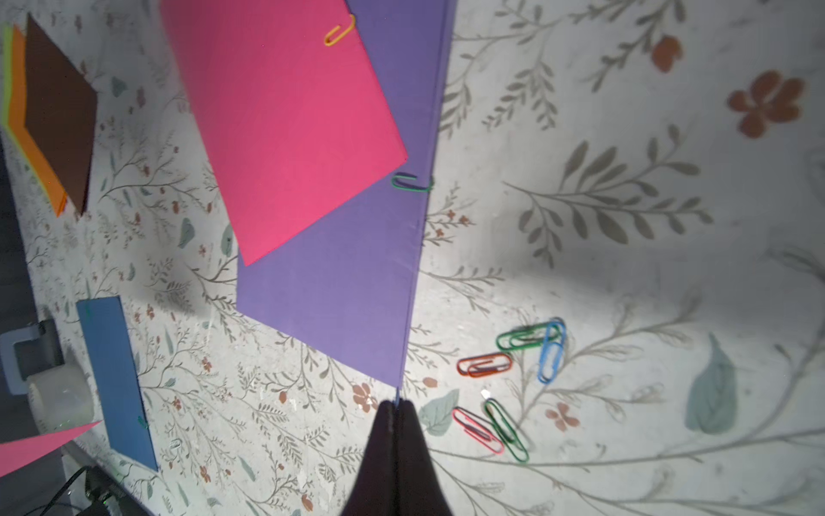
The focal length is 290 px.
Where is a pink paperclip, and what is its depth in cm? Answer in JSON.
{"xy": [474, 427], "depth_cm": 14.9}
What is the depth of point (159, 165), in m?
0.263
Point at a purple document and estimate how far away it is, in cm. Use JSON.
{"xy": [331, 289], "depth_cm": 18.3}
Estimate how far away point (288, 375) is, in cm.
21.5
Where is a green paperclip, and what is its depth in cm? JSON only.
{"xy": [511, 439], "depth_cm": 14.1}
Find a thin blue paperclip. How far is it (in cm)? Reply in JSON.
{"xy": [557, 323], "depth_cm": 12.3}
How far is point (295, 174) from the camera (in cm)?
18.5
